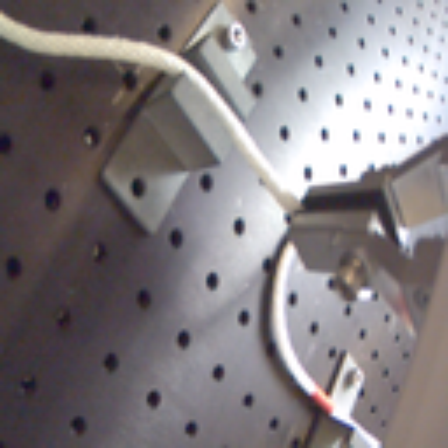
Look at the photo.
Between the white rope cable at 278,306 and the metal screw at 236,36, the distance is 0.108 m.
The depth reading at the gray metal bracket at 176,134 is 0.146 m.
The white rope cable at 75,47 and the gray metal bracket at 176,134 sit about 0.048 m from each other.
